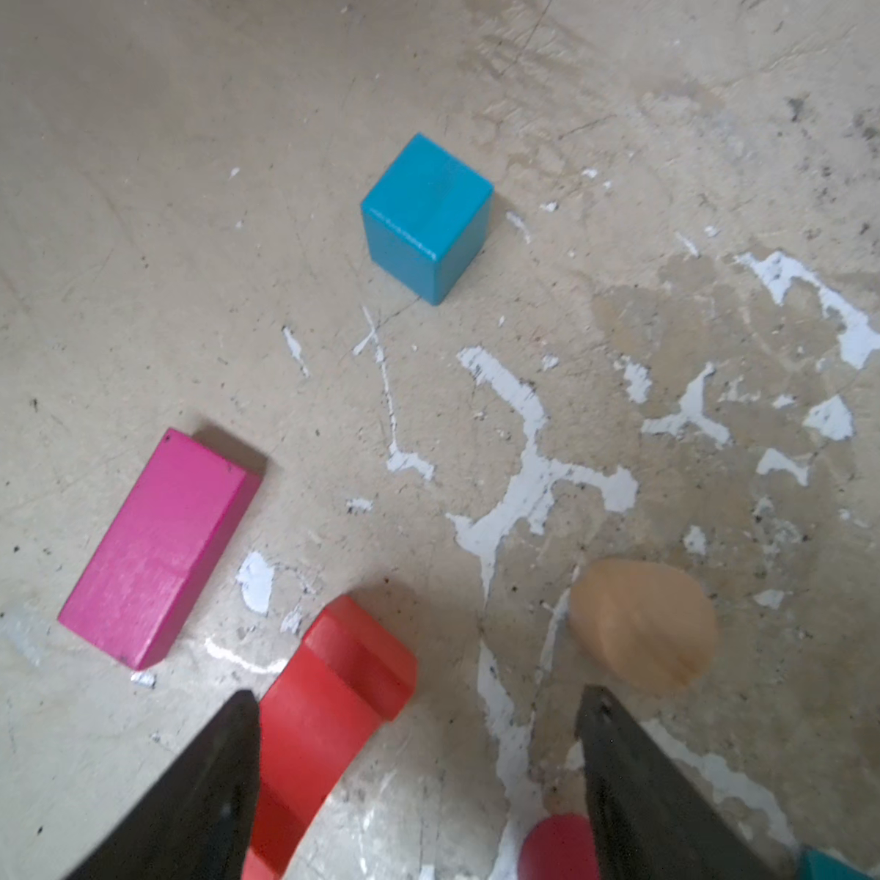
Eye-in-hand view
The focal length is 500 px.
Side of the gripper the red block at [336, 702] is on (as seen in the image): left
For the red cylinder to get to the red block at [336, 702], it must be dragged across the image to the left.
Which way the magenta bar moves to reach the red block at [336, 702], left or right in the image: right.
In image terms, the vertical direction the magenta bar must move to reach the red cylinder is down.
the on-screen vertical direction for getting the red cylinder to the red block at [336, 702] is up
